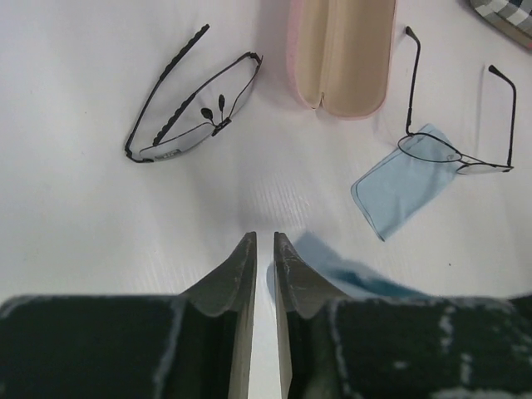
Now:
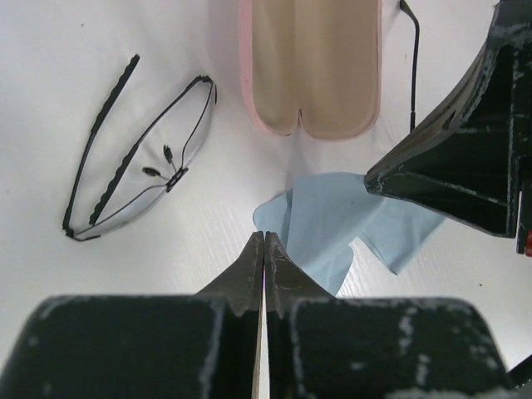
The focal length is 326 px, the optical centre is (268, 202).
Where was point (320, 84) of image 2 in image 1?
[340, 77]
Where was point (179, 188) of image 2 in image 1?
[221, 137]
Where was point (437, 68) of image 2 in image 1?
[430, 84]
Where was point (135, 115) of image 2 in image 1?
[194, 73]
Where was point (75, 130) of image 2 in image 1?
[146, 74]
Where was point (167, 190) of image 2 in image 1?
[212, 134]
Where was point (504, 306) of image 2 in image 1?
[467, 285]
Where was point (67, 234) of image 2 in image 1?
[127, 155]
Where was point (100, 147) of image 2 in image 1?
[164, 92]
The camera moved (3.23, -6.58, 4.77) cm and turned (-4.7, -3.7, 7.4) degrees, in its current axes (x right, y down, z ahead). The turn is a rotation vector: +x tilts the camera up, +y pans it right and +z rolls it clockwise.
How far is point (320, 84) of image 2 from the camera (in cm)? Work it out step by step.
Match in image 1: (340, 77)
Lens distortion: small
With the camera's turn undone = (340, 77) rotated by (4.7, 3.7, -7.4) degrees = (346, 33)
Shift in y = 33 - 84 = -51 px
Pixels from centre = 33 - 202 = -169 px
Depth = (focal length · move down - pixels from centre · move ahead) / shift = (326 · (-6.58) - (-169) · 4.77) / (-51) = (-2145.08 - (-806.13)) / (-51) = -1338.95 / (-51) = 26.3 cm
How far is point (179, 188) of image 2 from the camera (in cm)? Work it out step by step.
Match in image 1: (221, 137)
Lens distortion: small
With the camera's turn undone = (221, 137) rotated by (4.7, 3.7, -7.4) degrees = (232, 115)
Shift in y = 115 - 188 = -73 px
Pixels from centre = 115 - 202 = -87 px
Depth = (focal length · move down - pixels from centre · move ahead) / shift = (326 · (-6.58) - (-87) · 4.77) / (-73) = (-2145.08 - (-414.99)) / (-73) = -1730.09 / (-73) = 23.7 cm
